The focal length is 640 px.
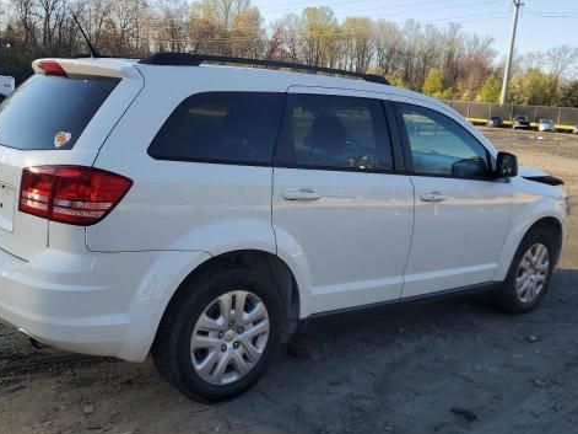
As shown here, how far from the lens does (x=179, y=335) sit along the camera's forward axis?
3.41 metres

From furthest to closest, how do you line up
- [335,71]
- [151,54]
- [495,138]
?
[495,138]
[335,71]
[151,54]

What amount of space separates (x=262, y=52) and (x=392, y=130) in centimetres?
7626

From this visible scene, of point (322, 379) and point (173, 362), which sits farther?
point (322, 379)

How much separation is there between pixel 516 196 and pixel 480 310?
1.14 m

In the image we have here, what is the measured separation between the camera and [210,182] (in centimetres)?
345

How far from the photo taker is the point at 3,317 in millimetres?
3344

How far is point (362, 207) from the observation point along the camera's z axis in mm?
4174

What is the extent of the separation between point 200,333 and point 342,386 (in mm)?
1093

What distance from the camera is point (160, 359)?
3475 millimetres

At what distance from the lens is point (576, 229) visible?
1010 centimetres

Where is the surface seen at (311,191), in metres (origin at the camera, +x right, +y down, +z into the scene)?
(0.13, -0.16, 3.89)

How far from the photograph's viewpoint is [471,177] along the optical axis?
198 inches

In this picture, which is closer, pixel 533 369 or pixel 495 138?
pixel 533 369

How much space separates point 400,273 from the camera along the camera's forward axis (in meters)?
4.58

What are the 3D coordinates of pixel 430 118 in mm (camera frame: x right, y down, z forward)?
(1066, -742, 4882)

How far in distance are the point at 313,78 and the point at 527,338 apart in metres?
2.82

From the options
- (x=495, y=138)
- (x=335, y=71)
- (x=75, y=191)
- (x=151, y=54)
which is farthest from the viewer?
(x=495, y=138)

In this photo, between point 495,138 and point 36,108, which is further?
point 495,138

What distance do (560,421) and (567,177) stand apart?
16.0 metres

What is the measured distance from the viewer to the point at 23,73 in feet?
162

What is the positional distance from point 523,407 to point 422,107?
2.21m

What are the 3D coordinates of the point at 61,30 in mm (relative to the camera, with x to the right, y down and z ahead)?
(-25074, -20585, 70107)
